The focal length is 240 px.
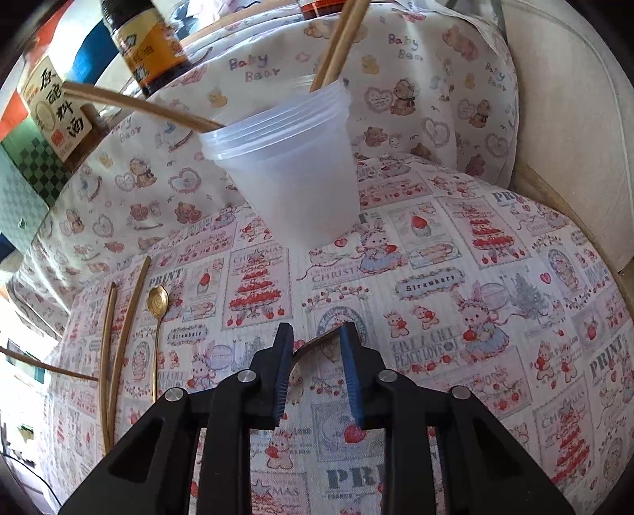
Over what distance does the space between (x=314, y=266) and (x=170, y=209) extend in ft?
0.603

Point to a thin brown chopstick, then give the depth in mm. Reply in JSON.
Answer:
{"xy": [317, 344], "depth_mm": 134}

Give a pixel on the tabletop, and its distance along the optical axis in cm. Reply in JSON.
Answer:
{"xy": [456, 277], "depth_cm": 13.2}

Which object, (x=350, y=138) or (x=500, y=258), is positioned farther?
(x=350, y=138)

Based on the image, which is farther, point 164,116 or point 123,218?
point 123,218

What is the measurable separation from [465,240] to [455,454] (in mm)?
139

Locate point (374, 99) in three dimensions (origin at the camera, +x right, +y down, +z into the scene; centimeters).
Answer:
(5.2, -15.1, 17.7)

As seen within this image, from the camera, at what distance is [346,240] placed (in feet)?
0.569

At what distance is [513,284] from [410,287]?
0.234ft

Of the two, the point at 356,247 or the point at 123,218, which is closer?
the point at 356,247

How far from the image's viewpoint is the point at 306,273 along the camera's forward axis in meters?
0.167

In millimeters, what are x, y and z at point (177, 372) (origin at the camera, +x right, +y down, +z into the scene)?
(-103, 78, 146)

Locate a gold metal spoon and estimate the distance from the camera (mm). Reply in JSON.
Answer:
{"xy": [157, 313], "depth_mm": 186}

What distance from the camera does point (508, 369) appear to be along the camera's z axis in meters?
0.091

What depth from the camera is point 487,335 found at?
10.6 centimetres

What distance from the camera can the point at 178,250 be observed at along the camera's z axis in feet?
0.764

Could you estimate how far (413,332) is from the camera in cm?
12.2

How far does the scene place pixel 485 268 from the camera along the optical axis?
12.9cm

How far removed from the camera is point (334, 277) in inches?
6.23

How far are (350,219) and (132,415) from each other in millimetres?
243
